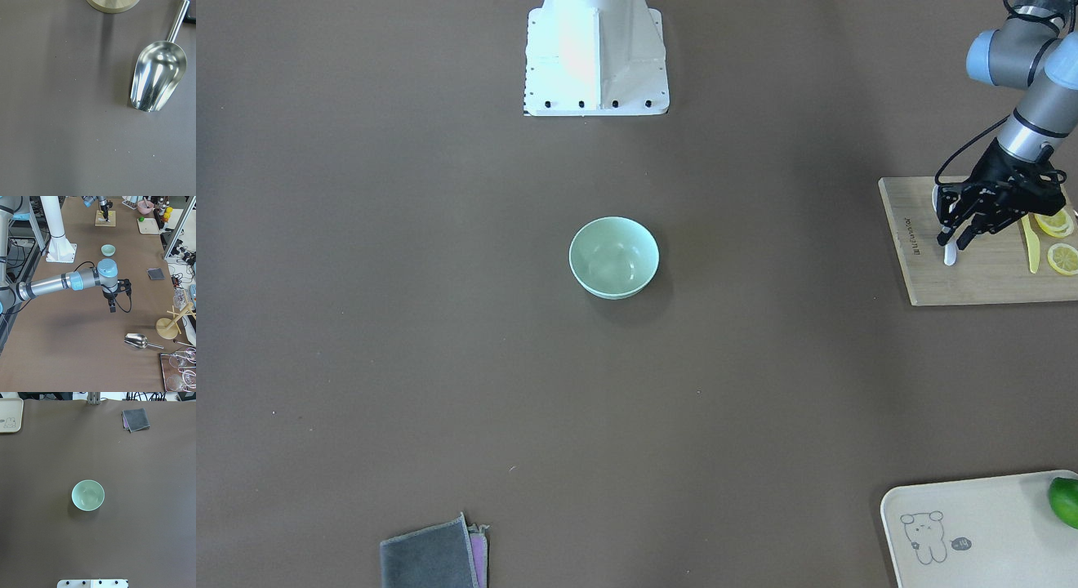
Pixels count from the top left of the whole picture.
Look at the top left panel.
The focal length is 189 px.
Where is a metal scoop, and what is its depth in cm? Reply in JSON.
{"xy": [159, 79], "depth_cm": 39.6}
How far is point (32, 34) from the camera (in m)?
0.444
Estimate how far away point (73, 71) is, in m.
0.428
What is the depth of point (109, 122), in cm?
41.0
